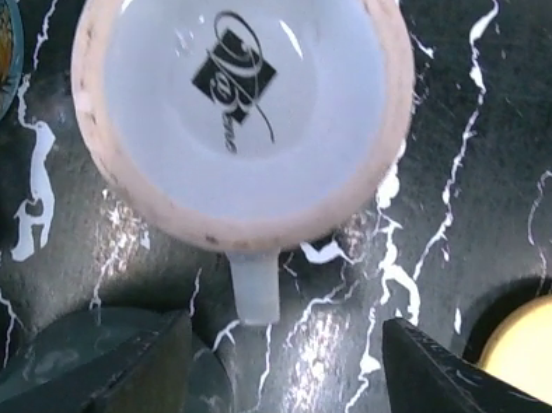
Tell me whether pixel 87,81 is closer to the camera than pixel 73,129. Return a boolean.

True

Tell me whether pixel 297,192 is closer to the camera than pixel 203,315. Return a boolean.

True

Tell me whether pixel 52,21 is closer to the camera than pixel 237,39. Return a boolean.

False

